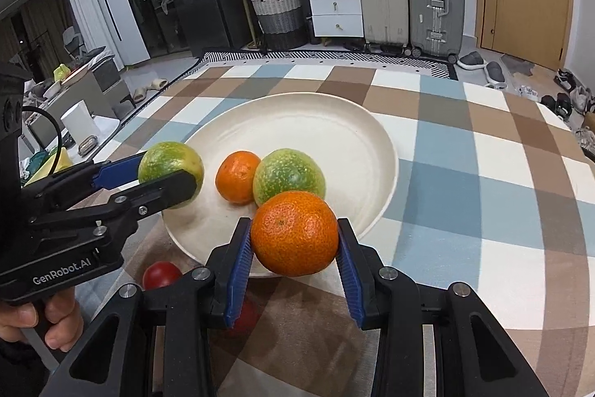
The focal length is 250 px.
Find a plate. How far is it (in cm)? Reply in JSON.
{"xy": [353, 148], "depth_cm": 21.8}
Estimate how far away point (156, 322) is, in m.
0.063
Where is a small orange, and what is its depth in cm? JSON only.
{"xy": [294, 232], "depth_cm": 9.7}
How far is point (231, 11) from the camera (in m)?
1.715
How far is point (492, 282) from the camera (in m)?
0.115
